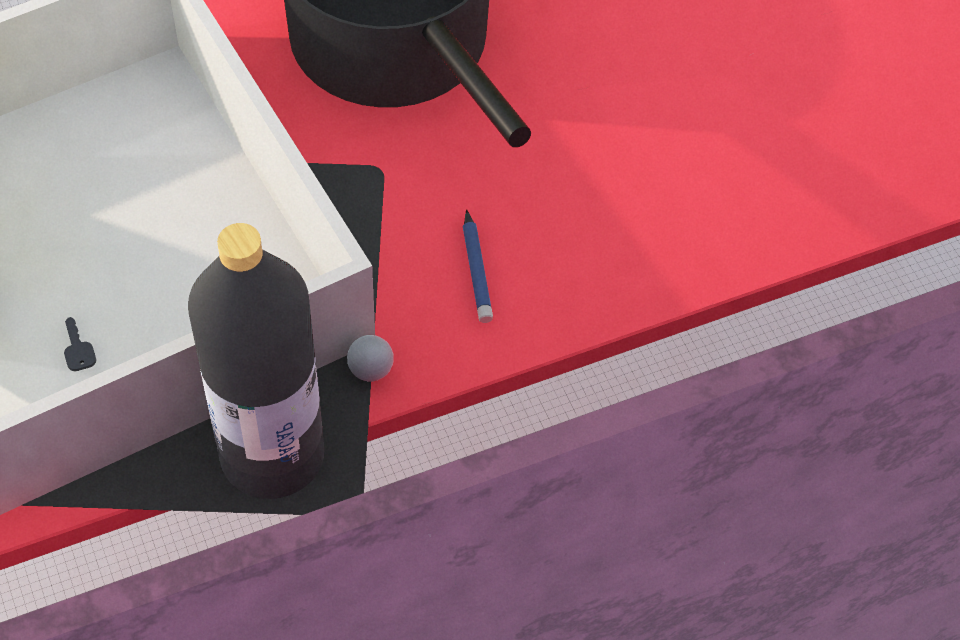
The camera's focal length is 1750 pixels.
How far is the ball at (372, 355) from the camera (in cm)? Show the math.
Actual size ~ 3.9 cm
Opposite edges: (354, 374), (386, 341)
Size in the image = sqrt((386 - 354)**2 + (374 - 341)**2) = 46 px
Depth = focal length * actual size / size in the image = 1750 * 3.9 / 46 = 148.4 cm
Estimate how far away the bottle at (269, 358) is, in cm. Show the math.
Actual size ~ 8.5 cm
Opposite edges: (200, 366), (314, 354)
Size in the image = sqrt((314 - 200)**2 + (366 - 354)**2) = 115 px
Depth = focal length * actual size / size in the image = 1750 * 8.5 / 115 = 129.3 cm
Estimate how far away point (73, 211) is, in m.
1.60
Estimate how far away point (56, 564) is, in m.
2.37
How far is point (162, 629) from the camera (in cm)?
106.5
